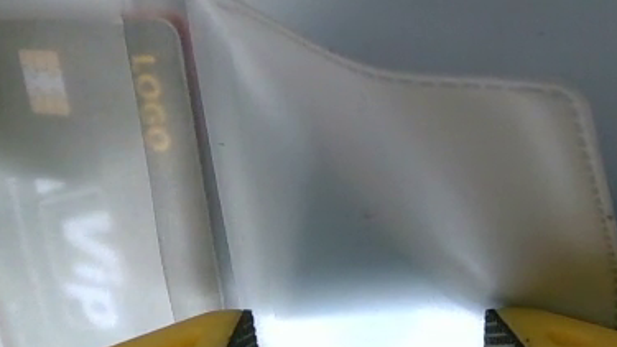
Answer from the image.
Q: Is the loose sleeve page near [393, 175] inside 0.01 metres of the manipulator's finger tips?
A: no
